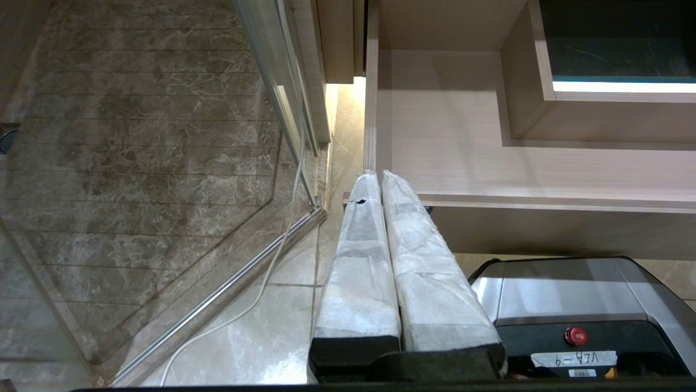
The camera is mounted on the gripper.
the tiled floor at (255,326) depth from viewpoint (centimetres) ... 74
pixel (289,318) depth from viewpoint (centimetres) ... 75
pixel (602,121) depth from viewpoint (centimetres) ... 55
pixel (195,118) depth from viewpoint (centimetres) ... 90
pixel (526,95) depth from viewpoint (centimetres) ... 55
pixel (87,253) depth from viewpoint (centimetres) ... 78
